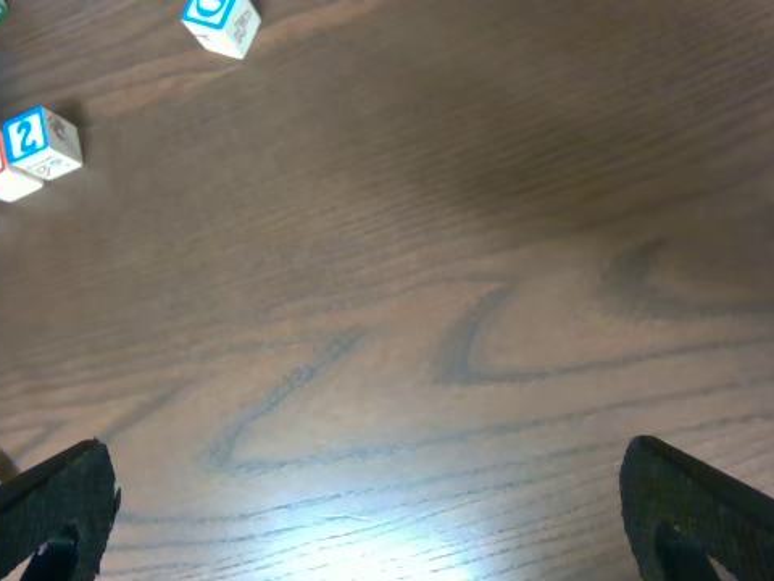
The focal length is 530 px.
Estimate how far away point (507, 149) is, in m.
0.282
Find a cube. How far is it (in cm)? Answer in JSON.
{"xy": [44, 146], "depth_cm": 30.8}
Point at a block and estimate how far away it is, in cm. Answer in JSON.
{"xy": [220, 29], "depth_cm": 29.7}
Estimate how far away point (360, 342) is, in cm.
28.3
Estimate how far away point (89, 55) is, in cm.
35.0
